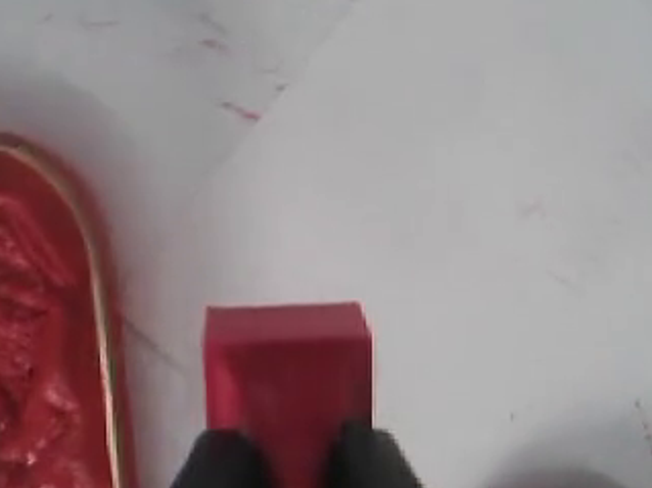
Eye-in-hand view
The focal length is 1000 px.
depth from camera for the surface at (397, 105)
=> Close to 21.4 centimetres.
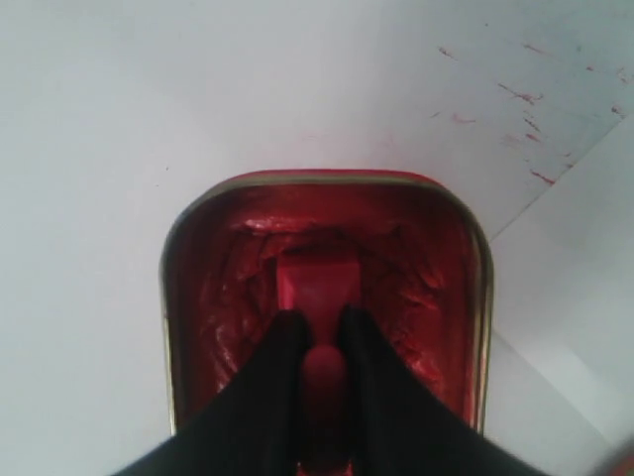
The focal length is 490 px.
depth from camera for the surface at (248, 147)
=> Close to 18.1 centimetres.
